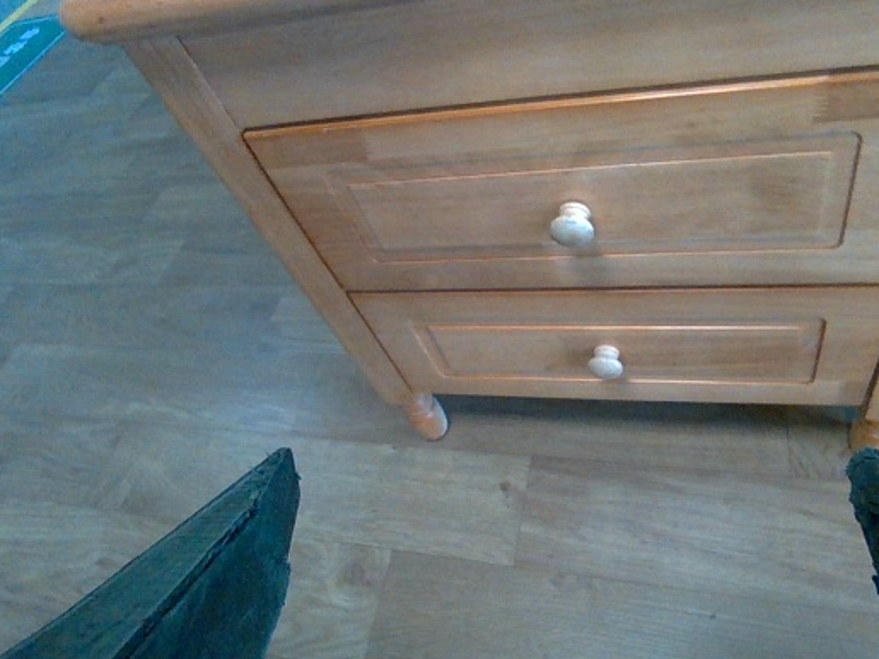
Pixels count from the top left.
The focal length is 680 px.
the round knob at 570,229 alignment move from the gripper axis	1.1 in to the right, then 3.1 in down
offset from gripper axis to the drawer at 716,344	5.4 in to the right, then 7.4 in down
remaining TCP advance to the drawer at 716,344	12.9 in
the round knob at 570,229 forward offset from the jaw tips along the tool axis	10.9 in
